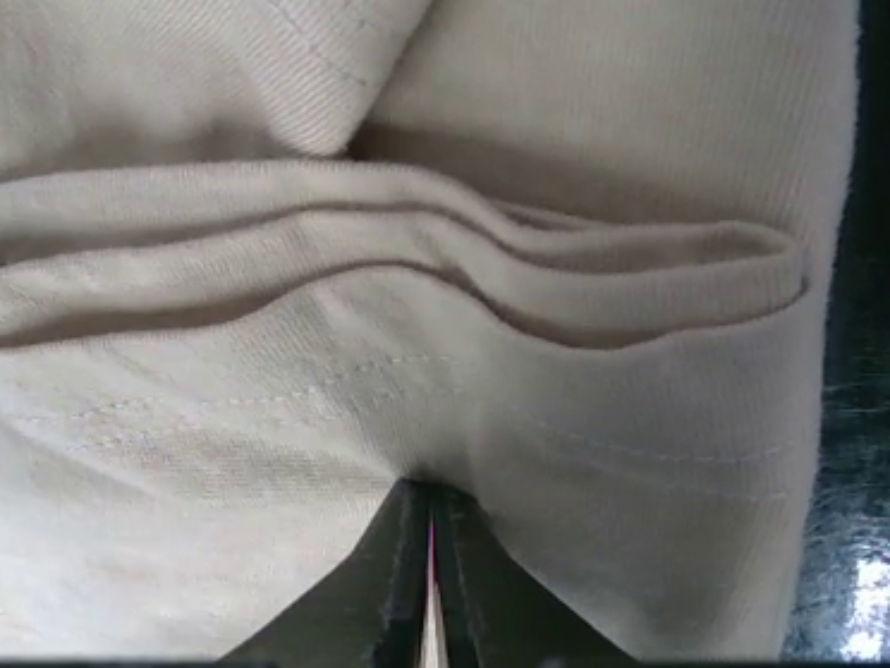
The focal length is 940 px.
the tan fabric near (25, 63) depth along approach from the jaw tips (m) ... 0.032
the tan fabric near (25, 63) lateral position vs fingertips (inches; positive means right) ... -2.1
